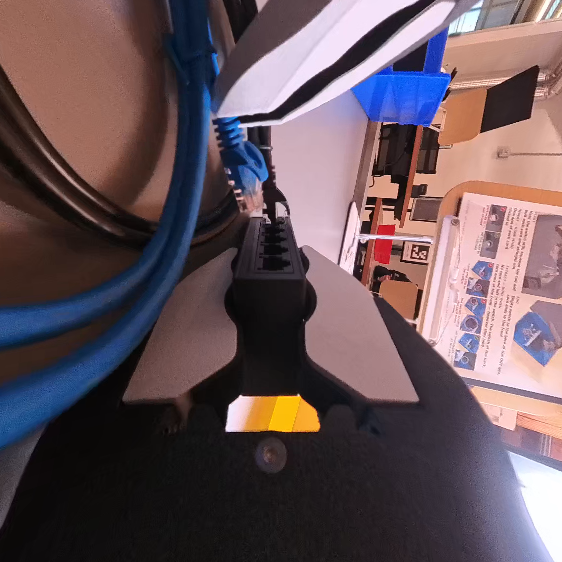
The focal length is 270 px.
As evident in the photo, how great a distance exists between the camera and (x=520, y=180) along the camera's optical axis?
12.719 ft

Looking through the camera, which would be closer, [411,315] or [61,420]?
[61,420]

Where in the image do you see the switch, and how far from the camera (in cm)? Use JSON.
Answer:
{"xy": [269, 280], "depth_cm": 8.3}

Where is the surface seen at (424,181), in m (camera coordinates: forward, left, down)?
(4.149, -2.215, -1.563)

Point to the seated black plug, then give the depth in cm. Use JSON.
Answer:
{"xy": [271, 204], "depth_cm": 13.6}

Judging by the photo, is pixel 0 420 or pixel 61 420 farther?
pixel 61 420

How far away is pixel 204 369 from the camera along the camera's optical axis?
2.75 inches

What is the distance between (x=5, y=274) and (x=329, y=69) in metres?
0.12

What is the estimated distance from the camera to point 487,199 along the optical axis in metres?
0.42

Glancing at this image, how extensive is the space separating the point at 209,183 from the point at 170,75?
4.1 centimetres

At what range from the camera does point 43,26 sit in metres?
0.06

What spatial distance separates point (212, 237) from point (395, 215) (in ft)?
7.08

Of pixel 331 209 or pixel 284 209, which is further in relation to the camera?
pixel 331 209

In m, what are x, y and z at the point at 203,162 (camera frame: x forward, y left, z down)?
(0.086, 0.026, -0.040)

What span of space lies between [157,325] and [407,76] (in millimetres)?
324

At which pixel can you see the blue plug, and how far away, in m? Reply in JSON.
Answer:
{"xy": [245, 170], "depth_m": 0.107}

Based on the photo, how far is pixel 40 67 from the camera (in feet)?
0.19

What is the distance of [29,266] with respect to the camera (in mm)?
63

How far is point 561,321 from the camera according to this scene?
424mm

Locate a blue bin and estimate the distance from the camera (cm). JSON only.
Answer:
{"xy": [403, 98], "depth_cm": 33.1}

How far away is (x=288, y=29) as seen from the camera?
67mm
